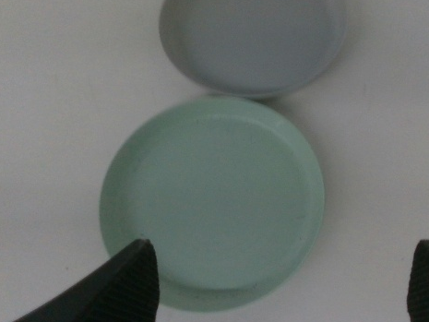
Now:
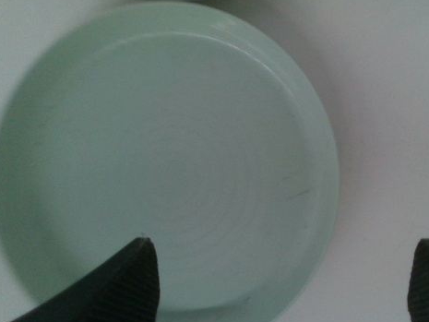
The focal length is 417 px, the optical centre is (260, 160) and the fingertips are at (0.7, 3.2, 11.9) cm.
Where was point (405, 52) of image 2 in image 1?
[370, 141]
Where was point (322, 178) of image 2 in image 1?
[313, 209]
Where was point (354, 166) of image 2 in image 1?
[335, 206]
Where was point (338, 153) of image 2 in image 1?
[325, 194]
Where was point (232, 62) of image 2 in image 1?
[264, 135]
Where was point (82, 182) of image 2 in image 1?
[157, 198]
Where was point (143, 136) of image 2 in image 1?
[200, 174]
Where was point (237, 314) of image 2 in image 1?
[247, 293]
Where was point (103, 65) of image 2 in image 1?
[183, 130]
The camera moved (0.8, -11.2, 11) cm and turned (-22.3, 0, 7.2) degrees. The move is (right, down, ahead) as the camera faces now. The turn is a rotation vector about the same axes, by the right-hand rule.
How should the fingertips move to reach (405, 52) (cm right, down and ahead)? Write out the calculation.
Same point in image 1: (370, 141)
Lens distortion: small
Without the rotation = (370, 141) rotated by (22.3, 0, -7.2) degrees = (367, -49)
Disparity in y = -49 - 52 = -101 px
Pixels from centre = -49 - 160 = -209 px
Depth = (focal length * move down - pixels from centre * move ahead) / disparity = (417 * (-11.2) - (-209) * 11) / (-101) = (-4670.4 - (-2299)) / (-101) = -2371.4 / (-101) = 23.5 cm
Right of the camera = (x - centre x) * depth / focal length = (405 - 260) * 23.5 / 417 = 8.2 cm
Down from the camera = (y - centre y) * depth / focal length = (52 - 160) * 23.5 / 417 = -6.1 cm
From the fingertips = (right, down, depth) - fingertips = (8.2, -6.1, 23.5) - (0.7, 3.2, 11.9) = (7.5, -9.3, 11.6) cm
Between the fingers? no
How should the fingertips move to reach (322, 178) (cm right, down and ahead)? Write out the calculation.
Same point in image 1: (313, 209)
Lens distortion: small
Without the rotation = (313, 209) rotated by (22.3, 0, -7.2) degrees = (310, 37)
Disparity in y = 37 - 178 = -141 px
Pixels from centre = 37 - 160 = -123 px
Depth = (focal length * move down - pixels from centre * move ahead) / disparity = (417 * (-11.2) - (-123) * 11) / (-141) = (-4670.4 - (-1353)) / (-141) = -3317.4 / (-141) = 23.5 cm
Right of the camera = (x - centre x) * depth / focal length = (322 - 260) * 23.5 / 417 = 3.5 cm
Down from the camera = (y - centre y) * depth / focal length = (178 - 160) * 23.5 / 417 = 1.0 cm
From the fingertips = (right, down, depth) - fingertips = (3.5, 1.0, 23.5) - (0.7, 3.2, 11.9) = (2.8, -2.2, 11.6) cm
Between the fingers? no
